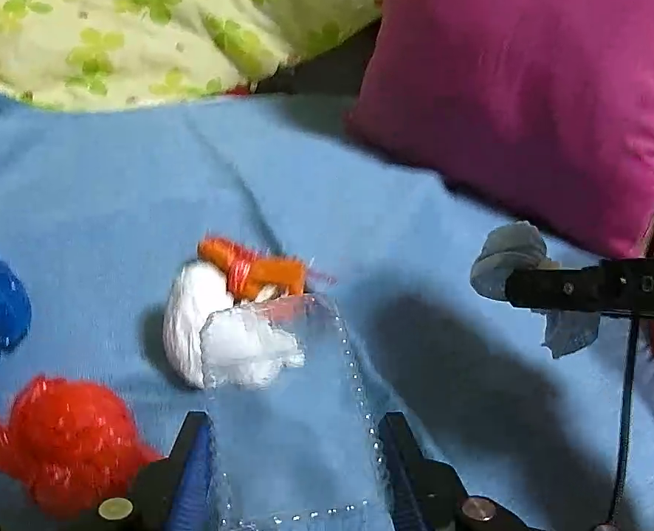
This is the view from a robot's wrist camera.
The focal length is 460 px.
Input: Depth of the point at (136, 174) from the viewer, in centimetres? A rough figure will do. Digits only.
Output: 39
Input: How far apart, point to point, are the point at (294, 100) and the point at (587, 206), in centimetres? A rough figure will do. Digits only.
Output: 47
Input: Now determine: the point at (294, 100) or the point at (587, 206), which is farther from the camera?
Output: point at (294, 100)
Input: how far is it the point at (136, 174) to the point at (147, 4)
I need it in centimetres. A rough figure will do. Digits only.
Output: 49
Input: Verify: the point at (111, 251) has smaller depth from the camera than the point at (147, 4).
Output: Yes
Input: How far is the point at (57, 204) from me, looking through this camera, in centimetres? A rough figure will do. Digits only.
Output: 34
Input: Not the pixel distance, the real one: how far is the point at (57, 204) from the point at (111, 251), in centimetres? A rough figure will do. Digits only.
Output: 10
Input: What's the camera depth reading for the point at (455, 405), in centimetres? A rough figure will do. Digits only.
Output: 23
